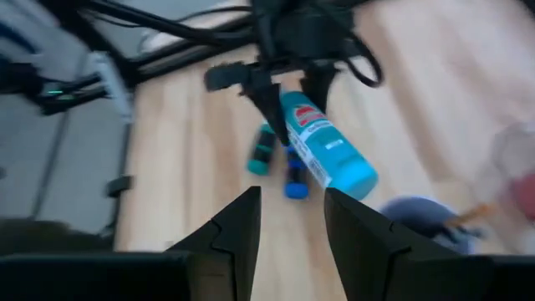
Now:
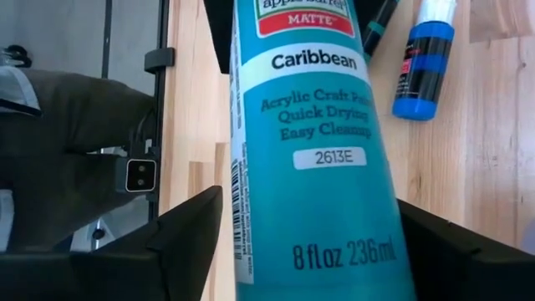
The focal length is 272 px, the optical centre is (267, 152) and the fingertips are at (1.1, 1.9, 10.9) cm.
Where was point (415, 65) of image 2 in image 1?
[290, 166]
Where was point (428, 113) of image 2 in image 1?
[304, 191]
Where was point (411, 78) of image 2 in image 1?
[291, 172]
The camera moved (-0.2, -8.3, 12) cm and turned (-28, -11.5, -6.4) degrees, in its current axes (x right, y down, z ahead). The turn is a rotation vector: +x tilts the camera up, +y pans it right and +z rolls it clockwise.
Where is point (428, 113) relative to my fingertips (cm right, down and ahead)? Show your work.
Match in image 1: (304, 191)
Lens distortion: small
Without the rotation = (304, 191) rotated by (28, 11.5, 6.4) degrees = (369, 60)
Disparity in x = 369 - 428 = -59 px
Pixels from centre = 369 - 267 = 102 px
Depth = (focal length * move right - pixels from centre * move ahead) / disparity = (272 * (-0.2) - 102 * 12) / (-59) = (-54.4 - 1224) / (-59) = -1278.4 / (-59) = 21.7 cm
Right of the camera ~ 13.0 cm
Down from the camera ~ -3.1 cm
Offset = (right, down, depth) - fingertips = (13.0, -3.1, 21.7) - (1.1, 1.9, 10.9) = (11.9, -5.0, 10.8) cm
If I closed now, would that point be between the fingertips? no
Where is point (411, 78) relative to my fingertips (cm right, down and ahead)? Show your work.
Match in image 1: (291, 172)
Lens distortion: small
Without the rotation = (291, 172) rotated by (28, 11.5, 6.4) degrees = (359, 36)
Disparity in x = 359 - 411 = -52 px
Pixels from centre = 359 - 267 = 92 px
Depth = (focal length * move right - pixels from centre * move ahead) / disparity = (272 * (-0.2) - 92 * 12) / (-52) = (-54.4 - 1104) / (-52) = -1158.4 / (-52) = 22.3 cm
Right of the camera = (x - centre x) * depth / focal length = (411 - 267) * 22.3 / 272 = 11.8 cm
Down from the camera = (y - centre y) * depth / focal length = (78 - 152) * 22.3 / 272 = -6.1 cm
Offset = (right, down, depth) - fingertips = (11.8, -6.1, 22.3) - (1.1, 1.9, 10.9) = (10.7, -8.0, 11.4) cm
If I closed now, would that point be between the fingertips? no
